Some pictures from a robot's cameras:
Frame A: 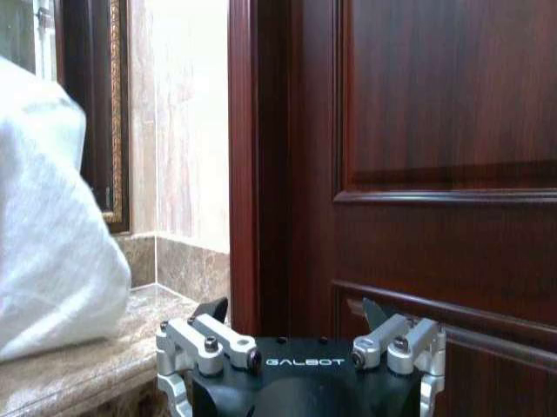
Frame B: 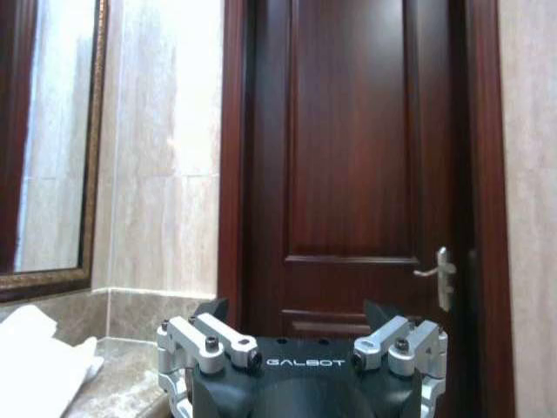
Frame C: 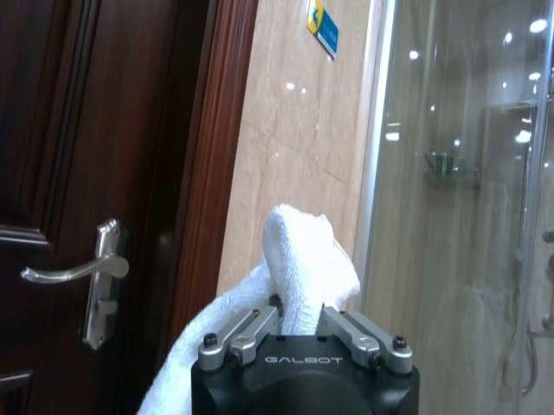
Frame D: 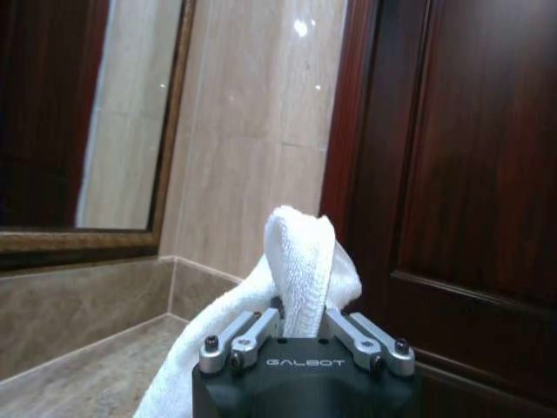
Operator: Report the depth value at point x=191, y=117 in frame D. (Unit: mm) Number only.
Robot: 813
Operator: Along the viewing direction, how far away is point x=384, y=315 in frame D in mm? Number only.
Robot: 752
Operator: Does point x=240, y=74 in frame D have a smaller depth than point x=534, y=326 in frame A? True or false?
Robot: false
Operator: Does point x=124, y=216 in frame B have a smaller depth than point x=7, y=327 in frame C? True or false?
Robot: false
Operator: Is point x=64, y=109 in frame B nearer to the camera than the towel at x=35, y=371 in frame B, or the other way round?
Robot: towel at x=35, y=371 in frame B
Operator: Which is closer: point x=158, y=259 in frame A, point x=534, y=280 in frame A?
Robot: point x=534, y=280 in frame A
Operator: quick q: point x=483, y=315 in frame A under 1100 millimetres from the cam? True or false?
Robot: true
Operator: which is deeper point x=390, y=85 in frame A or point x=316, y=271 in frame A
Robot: point x=316, y=271 in frame A
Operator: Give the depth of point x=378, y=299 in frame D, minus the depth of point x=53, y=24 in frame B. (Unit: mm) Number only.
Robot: -320
